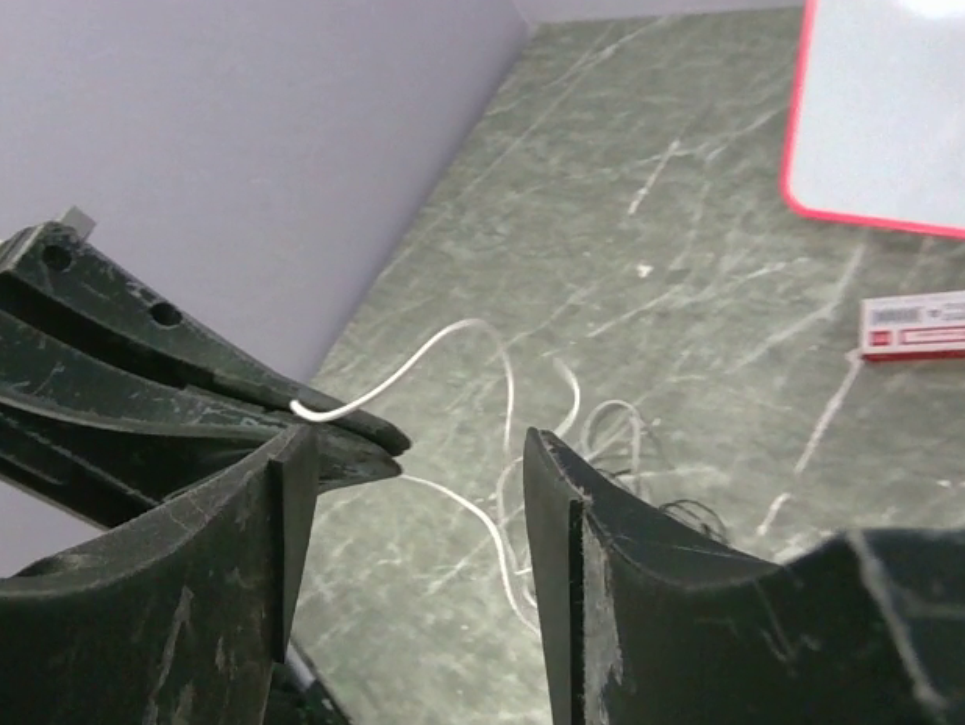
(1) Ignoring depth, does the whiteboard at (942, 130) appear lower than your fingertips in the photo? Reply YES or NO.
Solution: NO
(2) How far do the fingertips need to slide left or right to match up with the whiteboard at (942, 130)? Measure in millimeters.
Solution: 294 millimeters right
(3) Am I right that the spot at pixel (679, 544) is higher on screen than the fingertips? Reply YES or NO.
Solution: NO
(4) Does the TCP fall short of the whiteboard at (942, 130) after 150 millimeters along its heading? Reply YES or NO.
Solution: YES
